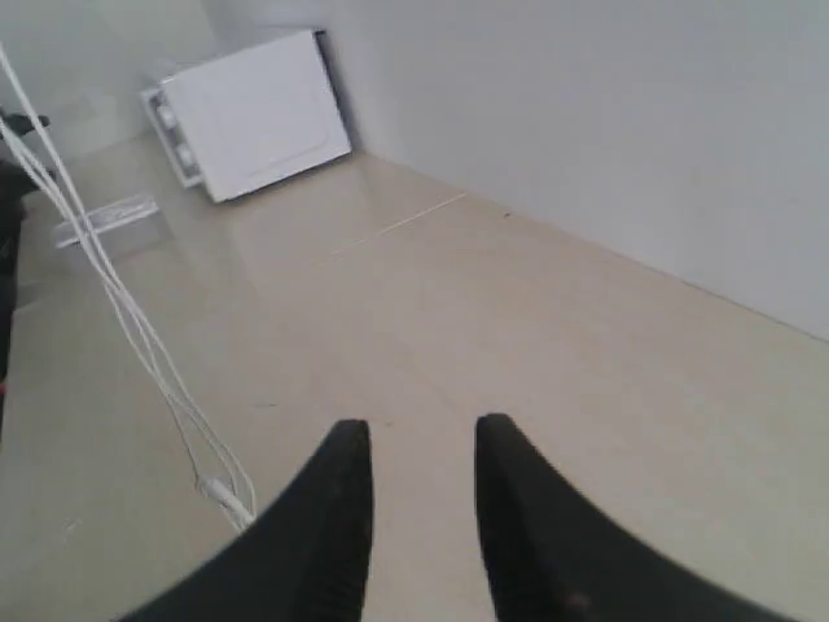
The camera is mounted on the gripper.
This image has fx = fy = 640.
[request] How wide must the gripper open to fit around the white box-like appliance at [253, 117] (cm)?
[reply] Approximately 29.7cm.
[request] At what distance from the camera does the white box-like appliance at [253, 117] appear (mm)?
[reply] Approximately 1228mm.
